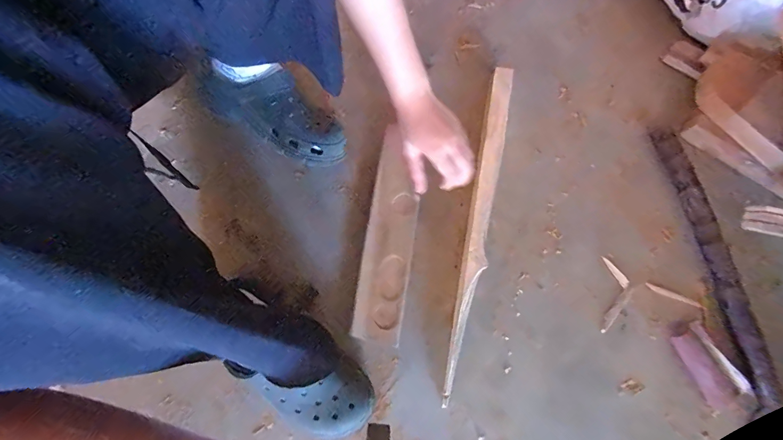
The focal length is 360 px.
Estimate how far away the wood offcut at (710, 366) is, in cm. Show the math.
Endpoints: (678, 320), (731, 408)
True size ≈ 13.7 cm
Size in pixels = sqrt((731 - 678)^2 + (408 - 320)^2) = 103 px
Depth = focal length * true size / size in pixels = 360 * 13.7 / 103 = 47.9 cm
